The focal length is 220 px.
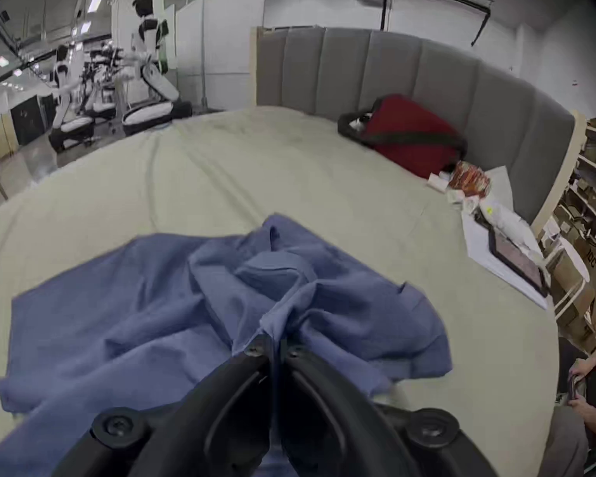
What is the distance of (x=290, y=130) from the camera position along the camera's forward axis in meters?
0.55

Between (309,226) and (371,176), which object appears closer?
(309,226)

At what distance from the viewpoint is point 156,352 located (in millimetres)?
113

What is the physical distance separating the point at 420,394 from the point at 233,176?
0.36 metres

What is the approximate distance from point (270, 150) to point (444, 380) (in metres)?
0.46

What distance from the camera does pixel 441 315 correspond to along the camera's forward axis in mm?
189

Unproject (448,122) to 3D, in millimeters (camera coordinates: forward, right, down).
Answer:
(449, 408, -302)

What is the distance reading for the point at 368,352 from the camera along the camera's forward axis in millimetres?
137

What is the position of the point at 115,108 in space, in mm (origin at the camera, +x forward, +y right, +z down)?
(2611, -3252, -2427)

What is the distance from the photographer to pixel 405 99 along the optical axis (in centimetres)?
45.0

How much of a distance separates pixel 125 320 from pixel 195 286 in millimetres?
66

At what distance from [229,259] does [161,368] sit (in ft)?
0.34

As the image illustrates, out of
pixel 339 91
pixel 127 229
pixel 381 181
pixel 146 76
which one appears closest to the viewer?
pixel 127 229

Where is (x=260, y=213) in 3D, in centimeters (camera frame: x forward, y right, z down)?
(26.9, -4.6, -3.1)

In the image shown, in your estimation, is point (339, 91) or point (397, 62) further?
point (339, 91)

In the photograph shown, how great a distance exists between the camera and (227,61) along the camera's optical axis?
77.73 inches

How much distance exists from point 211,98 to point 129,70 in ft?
4.23

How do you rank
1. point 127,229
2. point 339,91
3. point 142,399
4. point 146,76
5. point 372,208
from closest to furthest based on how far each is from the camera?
point 142,399 < point 127,229 < point 372,208 < point 339,91 < point 146,76

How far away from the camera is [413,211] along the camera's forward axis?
32.7cm

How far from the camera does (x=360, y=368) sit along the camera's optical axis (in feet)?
0.40

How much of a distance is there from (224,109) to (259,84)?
82.50 inches

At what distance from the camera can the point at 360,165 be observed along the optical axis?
1.417ft
